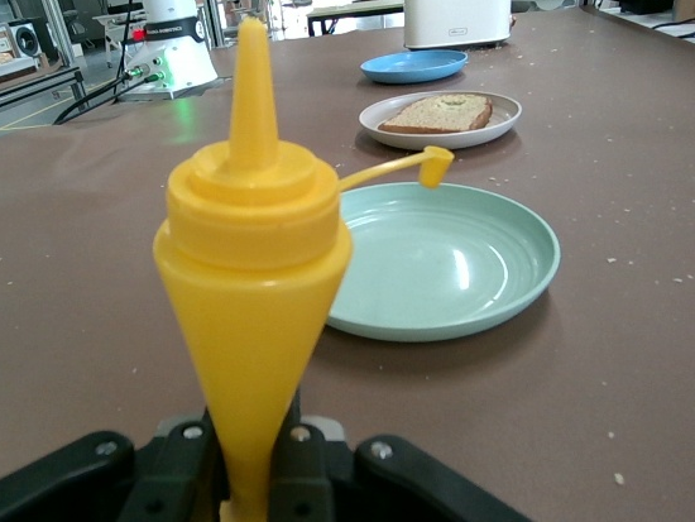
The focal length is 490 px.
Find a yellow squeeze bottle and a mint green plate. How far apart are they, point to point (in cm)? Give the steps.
Yellow squeeze bottle: at (253, 247), depth ≈ 9.0 cm
Mint green plate: at (451, 259), depth ≈ 36.0 cm
Offset across the image ≈ 12.6 cm
Depth offset = 36.0 - 9.0 = 27.0 cm
Total distance = √(offset across the image² + depth offset²) = √(12.6² + 27.0²) = 29.8 cm
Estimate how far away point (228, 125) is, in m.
0.789
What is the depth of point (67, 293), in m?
0.399
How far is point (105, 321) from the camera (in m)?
0.358
